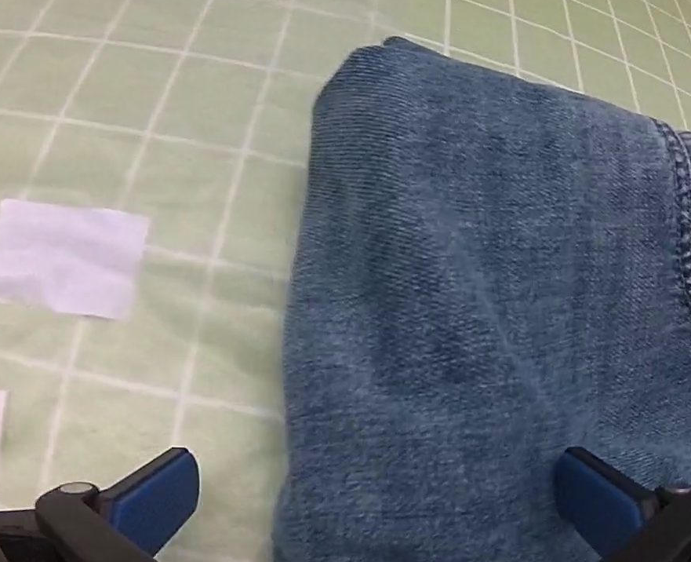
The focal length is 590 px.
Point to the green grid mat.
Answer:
(105, 60)

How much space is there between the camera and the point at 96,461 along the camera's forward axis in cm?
15.7

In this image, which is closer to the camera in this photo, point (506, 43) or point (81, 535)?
point (81, 535)

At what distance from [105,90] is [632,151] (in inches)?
7.68

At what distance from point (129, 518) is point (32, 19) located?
0.23m

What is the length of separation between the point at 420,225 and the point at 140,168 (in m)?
0.12

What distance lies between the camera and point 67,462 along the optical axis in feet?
0.51

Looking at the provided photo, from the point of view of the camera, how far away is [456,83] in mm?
153

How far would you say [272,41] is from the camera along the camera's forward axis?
0.24m

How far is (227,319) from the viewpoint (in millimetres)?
184

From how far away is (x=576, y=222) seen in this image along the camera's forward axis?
152 millimetres

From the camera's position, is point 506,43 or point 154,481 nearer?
point 154,481

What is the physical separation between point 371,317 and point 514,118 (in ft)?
0.23

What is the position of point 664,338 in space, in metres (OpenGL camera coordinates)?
(0.099, -0.017, -0.161)

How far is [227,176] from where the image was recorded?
0.21 m

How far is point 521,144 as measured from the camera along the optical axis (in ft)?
0.50

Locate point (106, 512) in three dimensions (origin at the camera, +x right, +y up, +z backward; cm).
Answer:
(-4.4, -4.1, -9.3)

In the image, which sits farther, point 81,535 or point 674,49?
point 674,49
